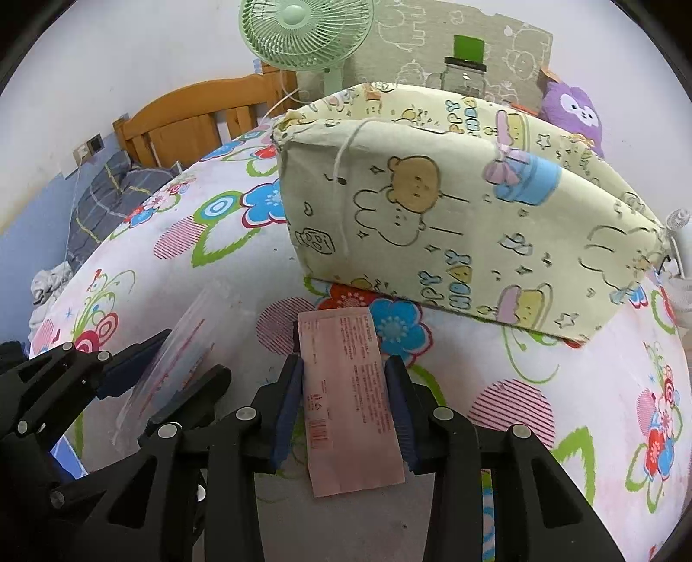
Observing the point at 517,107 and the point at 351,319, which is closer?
the point at 351,319

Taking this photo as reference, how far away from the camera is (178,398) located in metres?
0.091

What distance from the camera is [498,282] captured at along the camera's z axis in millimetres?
109

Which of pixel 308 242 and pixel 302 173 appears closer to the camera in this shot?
pixel 302 173

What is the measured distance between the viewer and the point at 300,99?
1.688 ft

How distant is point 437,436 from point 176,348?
115 mm

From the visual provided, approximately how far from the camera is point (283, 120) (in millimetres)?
86

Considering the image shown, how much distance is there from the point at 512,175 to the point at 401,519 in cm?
14.0

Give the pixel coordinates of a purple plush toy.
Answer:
(571, 113)

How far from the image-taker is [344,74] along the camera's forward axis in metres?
0.442

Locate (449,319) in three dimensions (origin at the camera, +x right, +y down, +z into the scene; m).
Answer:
(0.060, 0.013, 0.142)

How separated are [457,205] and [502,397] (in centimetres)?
9.8

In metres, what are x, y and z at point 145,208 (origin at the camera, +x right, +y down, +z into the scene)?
(-0.256, -0.114, 0.260)

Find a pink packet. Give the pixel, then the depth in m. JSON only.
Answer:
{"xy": [350, 402], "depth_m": 0.111}

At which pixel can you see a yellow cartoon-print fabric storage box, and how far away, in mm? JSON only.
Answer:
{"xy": [454, 225], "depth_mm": 94}

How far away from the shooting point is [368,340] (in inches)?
5.04

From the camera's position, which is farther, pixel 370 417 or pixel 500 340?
pixel 500 340

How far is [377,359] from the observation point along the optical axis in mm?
121

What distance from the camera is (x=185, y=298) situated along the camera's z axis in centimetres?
16.4

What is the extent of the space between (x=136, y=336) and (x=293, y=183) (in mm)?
153
